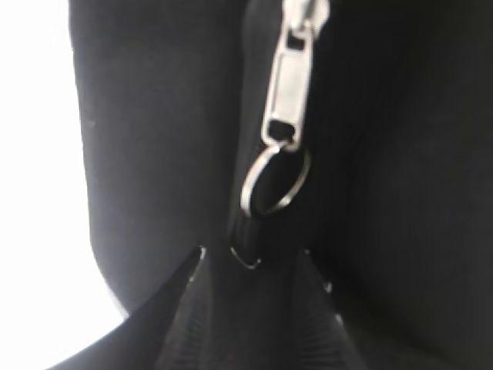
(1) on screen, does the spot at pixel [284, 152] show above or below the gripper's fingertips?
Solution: Above.
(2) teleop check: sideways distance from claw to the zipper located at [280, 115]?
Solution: Right: 0.006 m.
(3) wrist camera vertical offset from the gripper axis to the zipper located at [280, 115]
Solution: Up: 0.053 m.
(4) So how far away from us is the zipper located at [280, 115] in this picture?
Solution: 0.094 m.
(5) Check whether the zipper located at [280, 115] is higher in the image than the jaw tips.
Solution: Yes.
